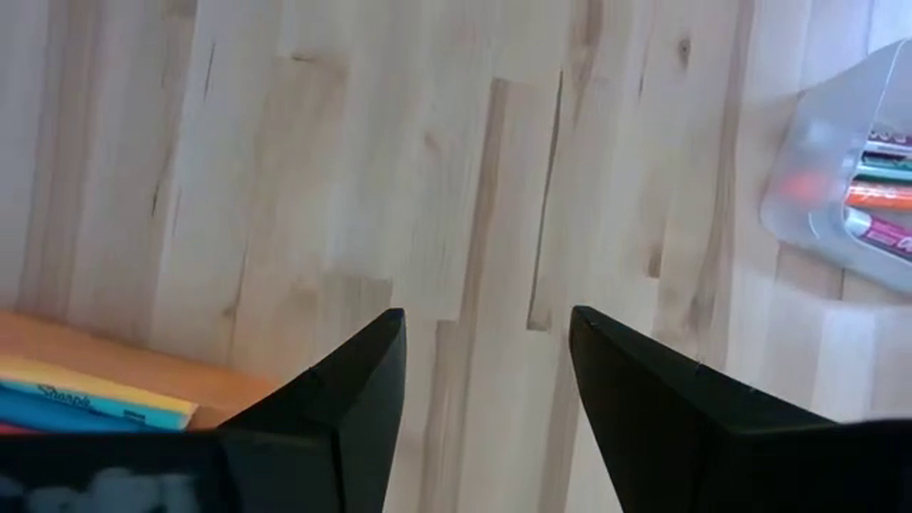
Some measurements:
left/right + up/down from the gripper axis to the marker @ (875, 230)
Right by 281 millimeters, then down by 41 millimeters
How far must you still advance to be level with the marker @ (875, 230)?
Approximately 208 millimeters
